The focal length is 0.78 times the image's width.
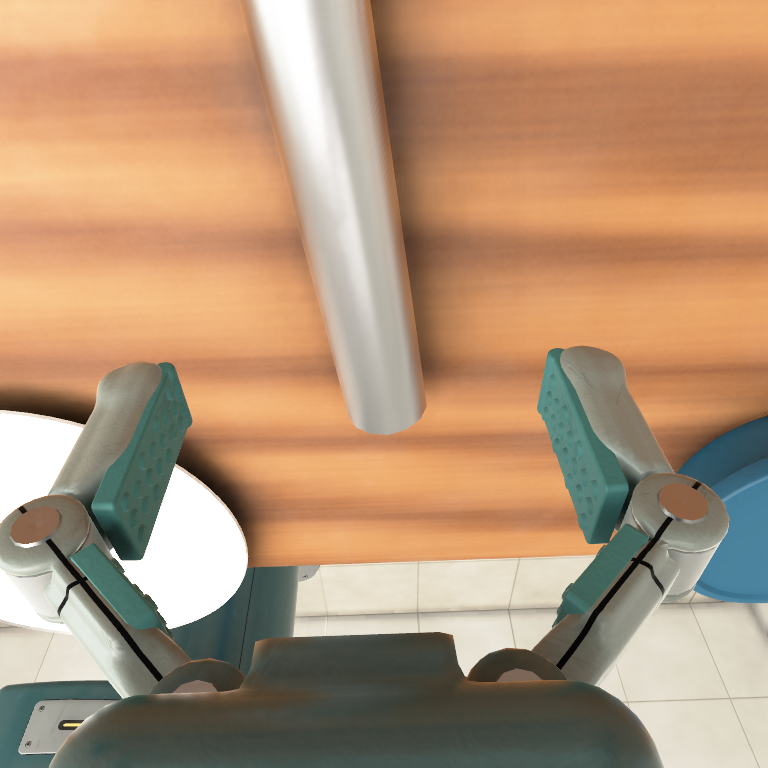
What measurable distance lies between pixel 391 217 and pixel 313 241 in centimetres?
2.4

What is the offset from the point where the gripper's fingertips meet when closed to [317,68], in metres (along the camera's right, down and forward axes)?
(-0.012, -0.075, 0.025)

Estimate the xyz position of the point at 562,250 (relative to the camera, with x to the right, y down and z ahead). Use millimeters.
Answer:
(63, -47, 215)

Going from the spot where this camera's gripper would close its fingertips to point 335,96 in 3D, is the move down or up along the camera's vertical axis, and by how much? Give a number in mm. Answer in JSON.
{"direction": "up", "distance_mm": 71}

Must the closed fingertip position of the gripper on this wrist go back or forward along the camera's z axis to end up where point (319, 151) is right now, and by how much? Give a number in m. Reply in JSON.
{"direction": "forward", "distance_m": 0.038}

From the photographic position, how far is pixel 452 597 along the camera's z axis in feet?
6.396

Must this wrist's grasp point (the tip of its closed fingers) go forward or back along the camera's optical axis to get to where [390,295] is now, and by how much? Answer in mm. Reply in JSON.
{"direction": "forward", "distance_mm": 72}

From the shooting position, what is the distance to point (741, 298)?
0.756 feet

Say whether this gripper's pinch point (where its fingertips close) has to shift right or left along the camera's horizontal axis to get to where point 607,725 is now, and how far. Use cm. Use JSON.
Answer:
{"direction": "right", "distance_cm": 2.4}

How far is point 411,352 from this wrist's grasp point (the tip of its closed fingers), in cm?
9.4

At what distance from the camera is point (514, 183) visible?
19.8 centimetres

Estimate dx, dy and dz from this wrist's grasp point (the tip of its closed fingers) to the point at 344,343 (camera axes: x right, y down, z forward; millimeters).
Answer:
(-9, -13, 84)

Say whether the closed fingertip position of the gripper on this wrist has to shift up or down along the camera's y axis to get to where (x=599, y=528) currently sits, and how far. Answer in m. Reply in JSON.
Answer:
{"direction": "down", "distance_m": 0.023}

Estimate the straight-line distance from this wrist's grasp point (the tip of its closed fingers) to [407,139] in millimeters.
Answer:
102

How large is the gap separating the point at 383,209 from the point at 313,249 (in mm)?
25

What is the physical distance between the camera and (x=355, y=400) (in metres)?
0.223

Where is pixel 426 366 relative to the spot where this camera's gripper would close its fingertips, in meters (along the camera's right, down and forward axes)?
(0.022, -0.007, 0.129)

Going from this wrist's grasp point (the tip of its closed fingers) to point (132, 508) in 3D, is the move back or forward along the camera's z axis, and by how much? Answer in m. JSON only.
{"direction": "back", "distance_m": 0.024}

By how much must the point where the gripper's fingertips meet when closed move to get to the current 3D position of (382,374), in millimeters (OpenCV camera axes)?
(4, -3, 90)

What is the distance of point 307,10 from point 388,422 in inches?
5.28
